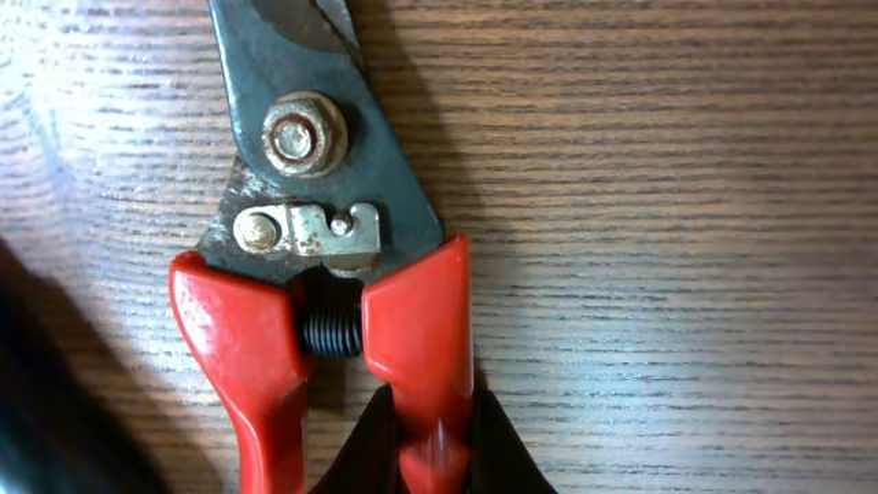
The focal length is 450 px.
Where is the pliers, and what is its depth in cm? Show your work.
Position in the image: (321, 275)
Edges: (176, 314), (439, 226)
Apparent size = √((439 - 176)² + (314 - 226)²) = 277 px
True size ≈ 4.7 cm
Distance from the camera = focal length × true size / apparent size = 450 × 4.7 / 277 = 7.6 cm
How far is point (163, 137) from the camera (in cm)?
7.8
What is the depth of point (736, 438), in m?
0.10
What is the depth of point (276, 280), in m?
0.08
